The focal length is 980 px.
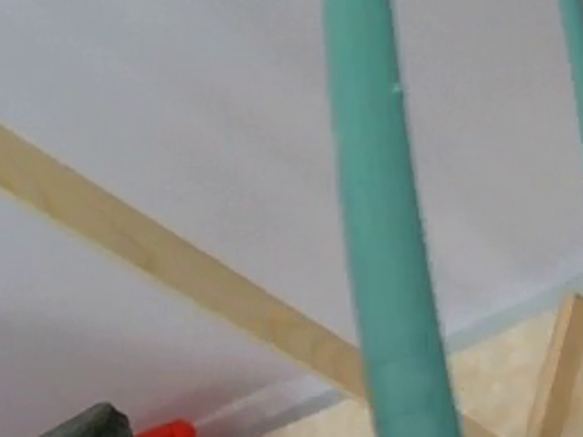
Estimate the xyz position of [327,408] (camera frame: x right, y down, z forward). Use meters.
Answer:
(0.033, 0.166, 0.845)

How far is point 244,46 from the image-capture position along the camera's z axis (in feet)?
1.974

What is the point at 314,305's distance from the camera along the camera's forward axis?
2.611 ft

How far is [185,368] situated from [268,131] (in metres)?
0.308

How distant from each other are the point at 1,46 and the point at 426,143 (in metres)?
0.268

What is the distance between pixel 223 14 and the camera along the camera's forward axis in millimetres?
586

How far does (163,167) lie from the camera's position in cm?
68.8

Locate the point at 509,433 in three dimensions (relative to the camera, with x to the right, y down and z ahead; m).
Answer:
(0.158, 0.155, 0.681)

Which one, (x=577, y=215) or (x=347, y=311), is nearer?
(x=577, y=215)

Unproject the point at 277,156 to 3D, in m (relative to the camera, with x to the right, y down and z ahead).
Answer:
(-0.007, -0.041, 0.670)

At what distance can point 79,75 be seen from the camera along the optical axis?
63.1cm

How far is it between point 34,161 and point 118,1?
0.181 m

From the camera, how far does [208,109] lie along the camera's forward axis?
64.3 centimetres

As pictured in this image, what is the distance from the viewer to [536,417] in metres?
0.643

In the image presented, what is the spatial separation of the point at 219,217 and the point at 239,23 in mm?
178

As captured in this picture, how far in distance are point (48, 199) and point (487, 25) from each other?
0.277 m

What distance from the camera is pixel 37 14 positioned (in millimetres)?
600

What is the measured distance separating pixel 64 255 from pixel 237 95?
0.738 feet

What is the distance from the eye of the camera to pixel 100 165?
69.3 centimetres
